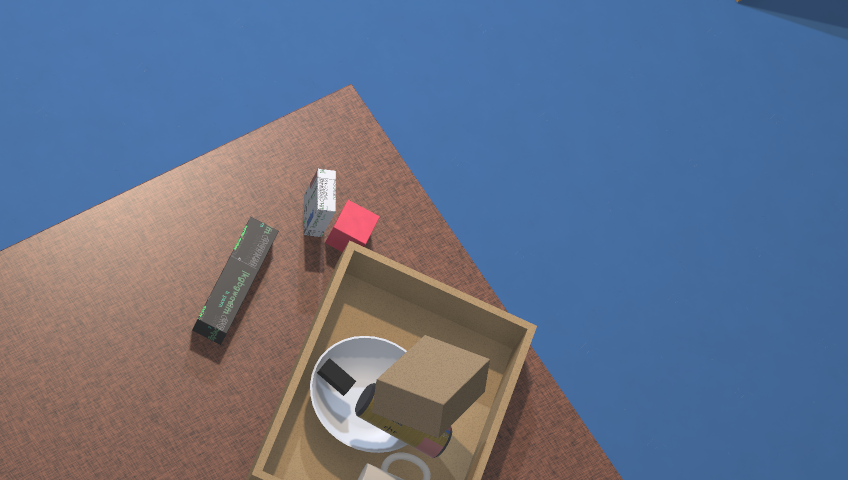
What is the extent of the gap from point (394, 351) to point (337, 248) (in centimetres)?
19.1

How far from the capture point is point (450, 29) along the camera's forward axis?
5.294m

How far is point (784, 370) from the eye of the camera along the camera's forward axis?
16.936 feet

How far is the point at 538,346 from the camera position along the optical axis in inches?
198.22

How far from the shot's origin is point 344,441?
3.753 metres

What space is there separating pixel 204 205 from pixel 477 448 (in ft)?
1.753

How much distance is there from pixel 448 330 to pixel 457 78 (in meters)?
1.399

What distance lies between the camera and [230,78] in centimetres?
510.5

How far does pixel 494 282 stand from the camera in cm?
506.9

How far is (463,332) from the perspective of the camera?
3.929m

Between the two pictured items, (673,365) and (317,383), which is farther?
(673,365)

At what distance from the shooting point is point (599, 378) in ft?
16.539

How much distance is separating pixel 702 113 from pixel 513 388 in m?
1.671

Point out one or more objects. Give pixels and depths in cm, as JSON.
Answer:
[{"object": "block", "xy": [336, 377], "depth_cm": 378.6}, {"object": "cube", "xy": [352, 226], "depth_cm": 389.8}]

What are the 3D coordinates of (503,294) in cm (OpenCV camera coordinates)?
(15.1, 10.3, 506.3)

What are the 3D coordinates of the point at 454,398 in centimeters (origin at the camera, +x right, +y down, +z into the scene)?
(4.2, 21.9, 368.8)

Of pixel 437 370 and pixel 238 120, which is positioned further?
pixel 238 120
